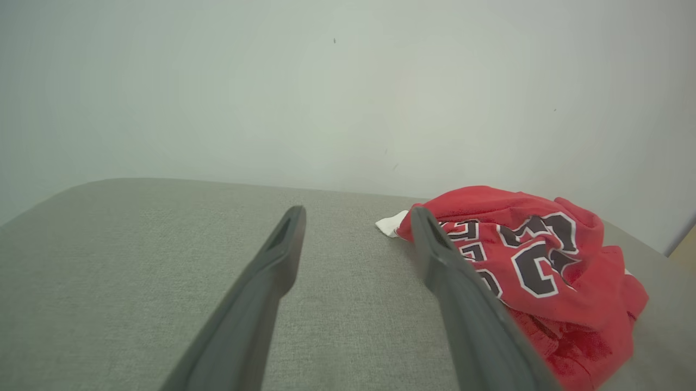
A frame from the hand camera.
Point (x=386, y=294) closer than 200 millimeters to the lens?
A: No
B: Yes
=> A
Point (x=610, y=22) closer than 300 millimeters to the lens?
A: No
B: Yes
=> A
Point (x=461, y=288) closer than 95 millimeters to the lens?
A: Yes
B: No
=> A
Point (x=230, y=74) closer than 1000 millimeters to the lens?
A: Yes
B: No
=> A
